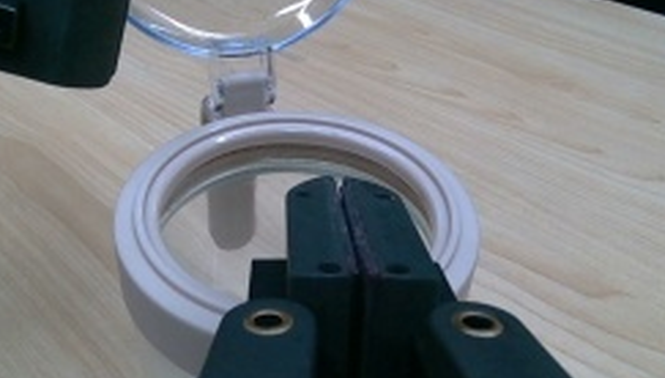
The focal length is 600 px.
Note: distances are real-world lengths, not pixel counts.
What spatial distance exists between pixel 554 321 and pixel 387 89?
18.3 cm

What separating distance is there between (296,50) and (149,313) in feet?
1.082

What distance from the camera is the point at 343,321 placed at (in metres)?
0.080

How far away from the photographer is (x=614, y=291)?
245 mm

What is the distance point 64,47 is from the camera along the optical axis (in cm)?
11.7

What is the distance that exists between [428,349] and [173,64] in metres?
0.339

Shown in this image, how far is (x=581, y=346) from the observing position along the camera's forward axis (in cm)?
22.1

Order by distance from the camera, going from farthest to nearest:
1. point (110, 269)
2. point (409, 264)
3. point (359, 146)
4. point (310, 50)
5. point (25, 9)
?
point (310, 50) > point (110, 269) > point (359, 146) > point (25, 9) > point (409, 264)

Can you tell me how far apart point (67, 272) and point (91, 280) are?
0.012m

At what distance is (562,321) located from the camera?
230mm

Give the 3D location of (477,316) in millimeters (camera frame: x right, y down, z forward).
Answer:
(18, 16, 76)

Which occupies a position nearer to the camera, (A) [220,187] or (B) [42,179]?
(A) [220,187]

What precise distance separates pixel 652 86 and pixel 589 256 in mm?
186

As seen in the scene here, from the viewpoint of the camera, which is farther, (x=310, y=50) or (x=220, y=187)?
(x=310, y=50)

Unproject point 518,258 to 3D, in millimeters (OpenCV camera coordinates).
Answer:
(78, 30, 256)

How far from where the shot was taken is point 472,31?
0.444m

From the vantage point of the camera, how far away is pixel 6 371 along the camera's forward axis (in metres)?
0.191

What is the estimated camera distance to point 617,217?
0.929 feet

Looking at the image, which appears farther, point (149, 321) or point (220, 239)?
point (220, 239)

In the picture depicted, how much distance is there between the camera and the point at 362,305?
0.272 feet

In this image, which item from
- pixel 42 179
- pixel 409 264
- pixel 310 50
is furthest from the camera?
pixel 310 50

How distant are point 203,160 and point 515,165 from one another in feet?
0.708

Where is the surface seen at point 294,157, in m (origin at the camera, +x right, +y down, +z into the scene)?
(-0.010, -0.008, 0.147)
